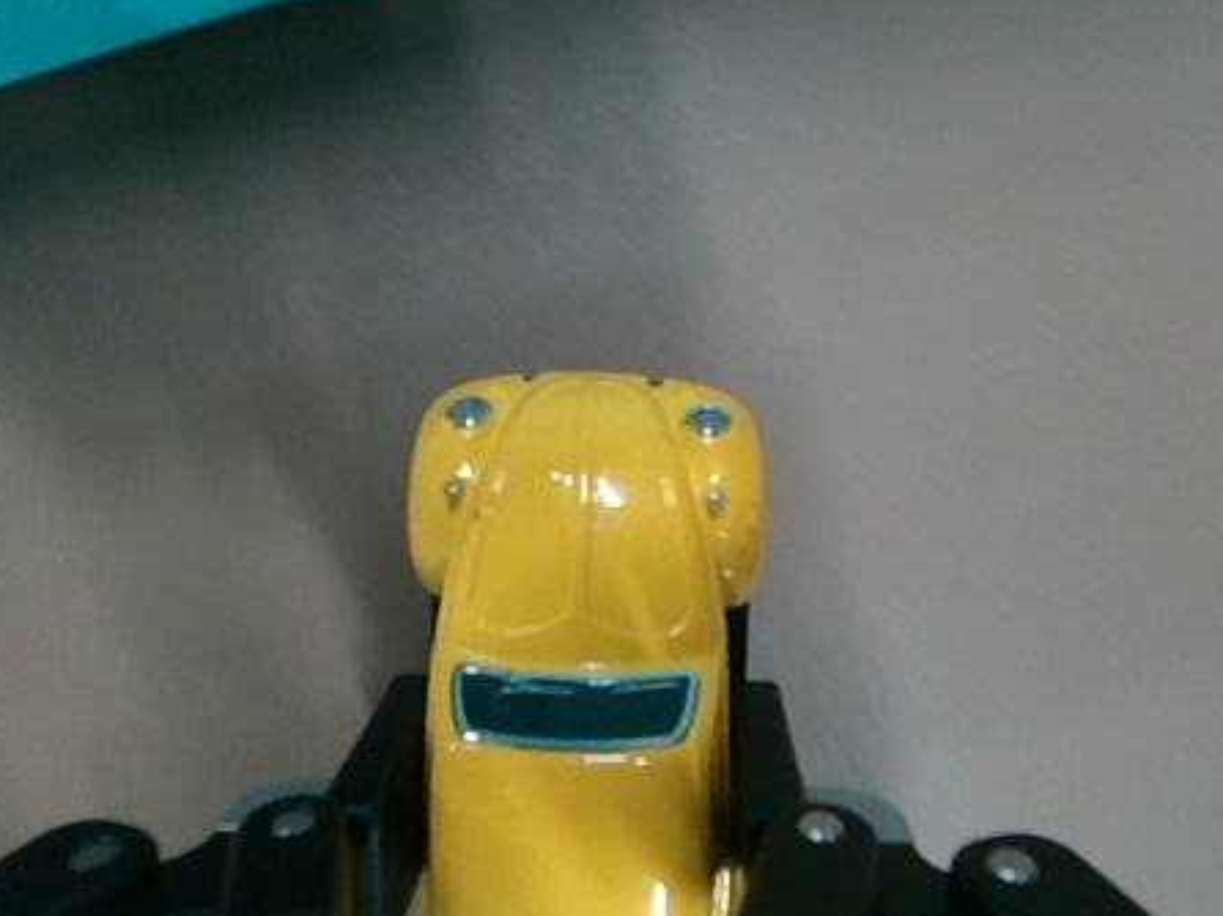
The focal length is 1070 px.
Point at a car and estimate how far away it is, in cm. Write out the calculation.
Location: (582, 695)
Edges: (429, 697), (733, 697)
Size in the image = 733 − 429 = 304 px
Real size ≈ 3.8 cm
Distance = focal length × real size / size in the image = 1070 × 3.8 / 304 = 13.4 cm
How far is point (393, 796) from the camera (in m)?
0.13
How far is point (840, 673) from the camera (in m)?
0.20
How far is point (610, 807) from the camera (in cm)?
12.2
